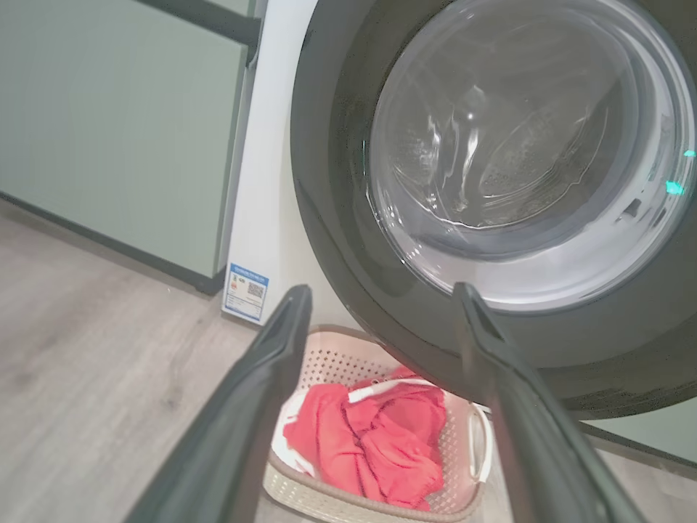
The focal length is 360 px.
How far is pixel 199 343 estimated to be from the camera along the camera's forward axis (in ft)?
2.19

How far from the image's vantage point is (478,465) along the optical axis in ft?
1.50

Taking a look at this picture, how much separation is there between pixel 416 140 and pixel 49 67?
1.694 ft

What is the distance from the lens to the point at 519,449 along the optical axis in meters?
0.06

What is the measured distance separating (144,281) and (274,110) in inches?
18.82

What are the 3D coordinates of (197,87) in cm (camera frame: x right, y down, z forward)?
(-19.2, -22.4, 48.9)

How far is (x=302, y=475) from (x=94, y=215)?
568 millimetres

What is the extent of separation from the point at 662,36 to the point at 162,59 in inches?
22.01

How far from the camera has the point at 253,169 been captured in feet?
1.69

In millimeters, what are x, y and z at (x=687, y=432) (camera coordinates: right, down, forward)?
(673, 341, 599)

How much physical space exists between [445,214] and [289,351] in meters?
0.46

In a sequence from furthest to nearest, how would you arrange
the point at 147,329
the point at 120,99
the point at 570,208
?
the point at 147,329, the point at 120,99, the point at 570,208

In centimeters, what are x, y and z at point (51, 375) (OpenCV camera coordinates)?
(-43.9, 17.0, 55.7)

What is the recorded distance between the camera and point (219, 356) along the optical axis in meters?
0.66

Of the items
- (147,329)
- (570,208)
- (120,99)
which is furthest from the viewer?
(147,329)

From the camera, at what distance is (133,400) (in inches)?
21.99

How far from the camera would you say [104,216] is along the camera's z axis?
2.153ft

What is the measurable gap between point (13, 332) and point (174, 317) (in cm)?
22.7

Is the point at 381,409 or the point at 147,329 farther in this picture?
the point at 147,329

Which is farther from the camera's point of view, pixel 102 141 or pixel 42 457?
pixel 102 141

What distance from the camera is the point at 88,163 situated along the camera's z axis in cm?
60.1

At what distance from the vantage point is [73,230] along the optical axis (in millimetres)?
752

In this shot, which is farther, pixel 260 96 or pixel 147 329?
pixel 147 329
